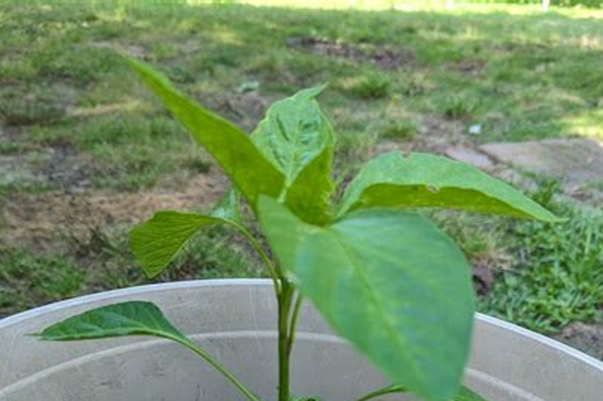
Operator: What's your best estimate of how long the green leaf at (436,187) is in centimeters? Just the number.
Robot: 8.6
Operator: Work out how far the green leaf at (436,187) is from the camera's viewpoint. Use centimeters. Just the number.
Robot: 45.7
